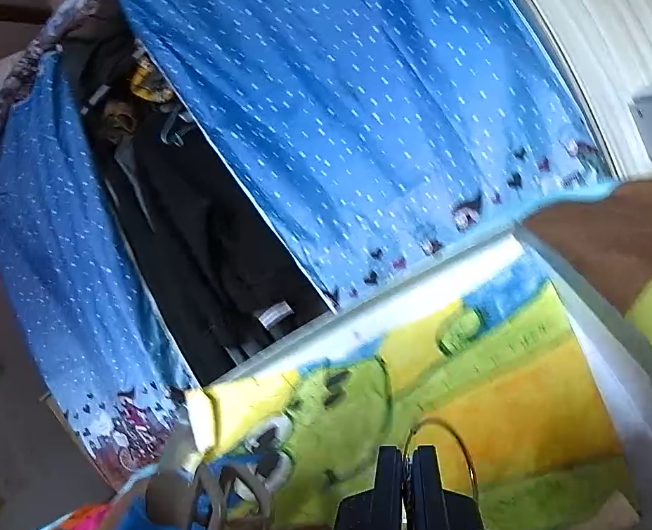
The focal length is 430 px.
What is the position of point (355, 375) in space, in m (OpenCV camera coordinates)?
(0.021, 0.083, 0.319)

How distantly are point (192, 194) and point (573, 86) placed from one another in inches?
33.70

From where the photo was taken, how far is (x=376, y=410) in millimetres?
268

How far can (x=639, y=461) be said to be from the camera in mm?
125

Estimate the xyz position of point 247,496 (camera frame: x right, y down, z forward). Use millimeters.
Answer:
(-62, 161, 274)

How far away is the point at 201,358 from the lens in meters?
1.051

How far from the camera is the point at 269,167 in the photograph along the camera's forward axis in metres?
0.883

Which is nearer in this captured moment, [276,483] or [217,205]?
[276,483]

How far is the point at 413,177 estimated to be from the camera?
2.706 ft

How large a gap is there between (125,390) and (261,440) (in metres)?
0.994

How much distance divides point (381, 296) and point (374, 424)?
115 millimetres

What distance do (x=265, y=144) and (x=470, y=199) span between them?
1.415 ft

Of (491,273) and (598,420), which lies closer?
(598,420)

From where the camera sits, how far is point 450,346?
27.3 centimetres

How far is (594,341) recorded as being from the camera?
0.188 m

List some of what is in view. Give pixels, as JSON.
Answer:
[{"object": "thin wire ring", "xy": [447, 433]}]

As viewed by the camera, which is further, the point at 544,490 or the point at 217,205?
the point at 217,205

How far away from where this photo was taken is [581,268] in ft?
0.776
